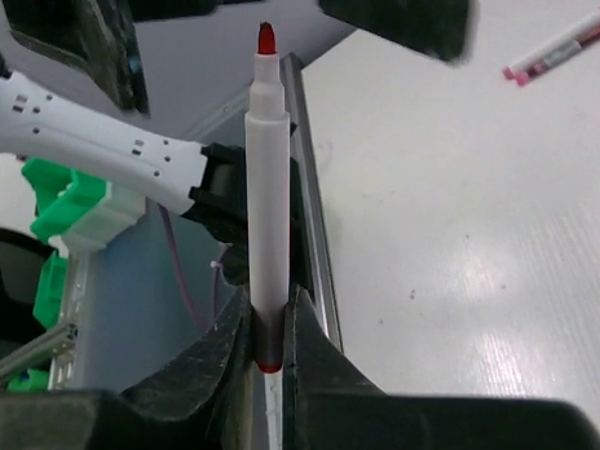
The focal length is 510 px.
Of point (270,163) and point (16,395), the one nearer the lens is point (16,395).
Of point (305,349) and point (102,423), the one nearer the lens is point (102,423).
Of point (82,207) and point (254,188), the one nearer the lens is point (254,188).
